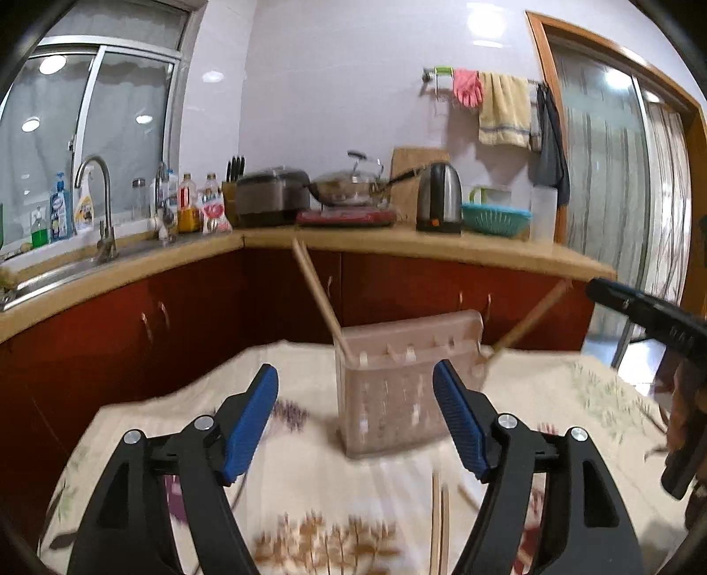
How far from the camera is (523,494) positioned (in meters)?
0.045

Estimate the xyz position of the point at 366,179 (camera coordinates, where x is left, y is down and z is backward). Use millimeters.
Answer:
(-38, -394, -850)

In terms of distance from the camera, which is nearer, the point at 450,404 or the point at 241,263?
the point at 450,404

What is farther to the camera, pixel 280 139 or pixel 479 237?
pixel 280 139

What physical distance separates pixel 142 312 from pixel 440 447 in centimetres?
67.2

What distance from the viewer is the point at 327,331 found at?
2.722ft

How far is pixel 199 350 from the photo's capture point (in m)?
0.693

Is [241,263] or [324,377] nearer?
[324,377]

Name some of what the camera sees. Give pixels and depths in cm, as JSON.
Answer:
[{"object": "wooden handle", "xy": [530, 319], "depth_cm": 26.4}, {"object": "translucent pinkish utensil holder", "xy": [389, 398], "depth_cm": 25.0}, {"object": "floral tablecloth", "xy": [309, 477], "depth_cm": 25.4}]

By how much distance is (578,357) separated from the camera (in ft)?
1.473

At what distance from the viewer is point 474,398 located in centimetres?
8.8

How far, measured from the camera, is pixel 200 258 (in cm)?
67.3

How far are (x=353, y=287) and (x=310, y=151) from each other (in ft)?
2.951

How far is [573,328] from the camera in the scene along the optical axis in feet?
1.859

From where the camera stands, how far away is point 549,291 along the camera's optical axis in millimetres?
563

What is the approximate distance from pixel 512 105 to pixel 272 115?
124.1 cm

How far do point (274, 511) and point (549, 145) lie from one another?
1.335 metres

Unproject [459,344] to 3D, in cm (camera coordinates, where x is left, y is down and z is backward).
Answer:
(-13.7, 6.2, -33.3)
